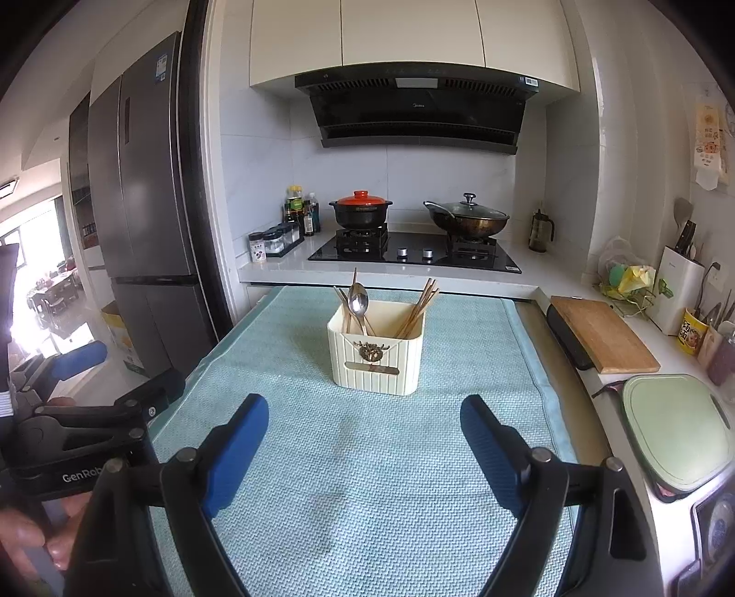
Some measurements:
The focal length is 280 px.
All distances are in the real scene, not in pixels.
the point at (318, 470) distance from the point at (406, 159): 129.2 centimeters.
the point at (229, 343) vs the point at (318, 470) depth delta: 29.0 centimeters.
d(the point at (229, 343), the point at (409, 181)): 107.1 centimeters.
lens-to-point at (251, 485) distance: 34.4 centimeters.
